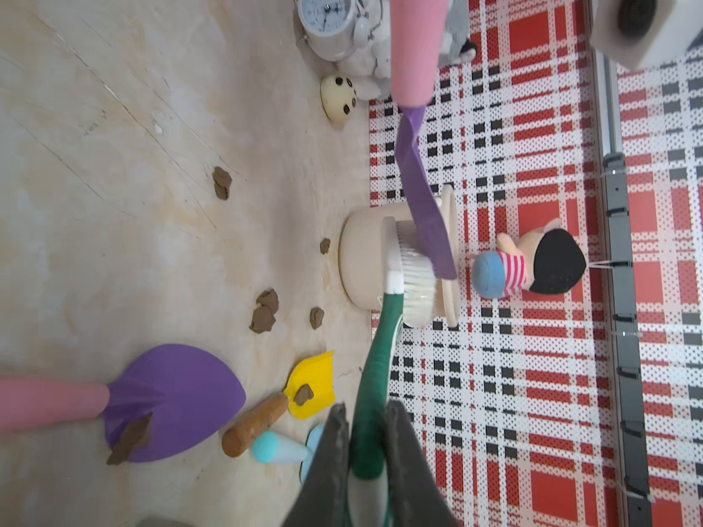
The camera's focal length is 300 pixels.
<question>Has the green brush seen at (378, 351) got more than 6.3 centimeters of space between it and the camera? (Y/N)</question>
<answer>Y</answer>
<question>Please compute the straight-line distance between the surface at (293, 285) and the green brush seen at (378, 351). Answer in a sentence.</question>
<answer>They're about 27.9 centimeters apart.</answer>
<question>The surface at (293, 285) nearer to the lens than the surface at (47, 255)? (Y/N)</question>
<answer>N</answer>
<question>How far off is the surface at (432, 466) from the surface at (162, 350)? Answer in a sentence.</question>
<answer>My estimate is 61.6 centimeters.</answer>
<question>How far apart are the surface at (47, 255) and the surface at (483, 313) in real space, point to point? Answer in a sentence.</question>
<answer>It's about 62.7 centimeters.</answer>
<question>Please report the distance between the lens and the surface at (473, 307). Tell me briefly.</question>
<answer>61.1 centimeters, roughly.</answer>
